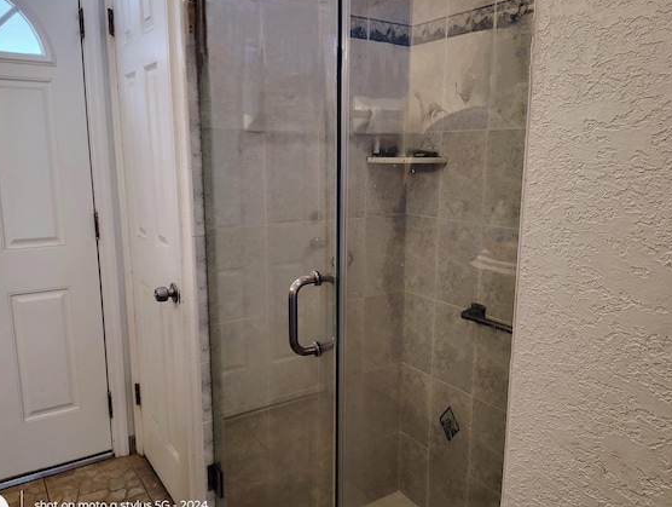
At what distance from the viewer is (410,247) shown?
1667mm

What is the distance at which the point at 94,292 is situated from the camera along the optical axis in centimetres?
212

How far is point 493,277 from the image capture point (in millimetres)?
1546

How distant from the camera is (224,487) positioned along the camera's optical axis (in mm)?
1681

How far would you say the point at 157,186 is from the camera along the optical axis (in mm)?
1720

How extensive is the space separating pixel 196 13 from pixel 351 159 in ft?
2.24

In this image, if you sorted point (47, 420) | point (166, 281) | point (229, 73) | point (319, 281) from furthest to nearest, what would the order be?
1. point (47, 420)
2. point (166, 281)
3. point (229, 73)
4. point (319, 281)

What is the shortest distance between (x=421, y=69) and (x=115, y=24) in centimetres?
120

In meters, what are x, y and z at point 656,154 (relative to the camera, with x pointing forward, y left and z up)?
(0.42, -0.27, 0.08)

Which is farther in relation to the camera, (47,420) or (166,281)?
(47,420)

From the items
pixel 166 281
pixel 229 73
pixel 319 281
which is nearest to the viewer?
pixel 319 281

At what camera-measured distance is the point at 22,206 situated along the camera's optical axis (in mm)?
1938

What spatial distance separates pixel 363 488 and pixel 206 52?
1326 millimetres

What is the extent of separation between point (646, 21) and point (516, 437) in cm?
43

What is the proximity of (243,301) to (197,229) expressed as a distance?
265mm

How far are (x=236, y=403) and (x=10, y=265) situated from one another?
1088mm

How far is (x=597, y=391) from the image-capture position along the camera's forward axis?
485 mm

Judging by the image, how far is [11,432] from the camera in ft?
6.69

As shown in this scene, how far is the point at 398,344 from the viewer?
1.71 meters

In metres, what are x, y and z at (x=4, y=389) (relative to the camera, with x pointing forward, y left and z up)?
(2.00, 1.31, -0.53)

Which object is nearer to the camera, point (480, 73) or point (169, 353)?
point (480, 73)

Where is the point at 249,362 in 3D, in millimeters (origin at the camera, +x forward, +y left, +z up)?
(1526, 260, -328)

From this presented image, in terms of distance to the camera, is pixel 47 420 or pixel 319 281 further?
pixel 47 420
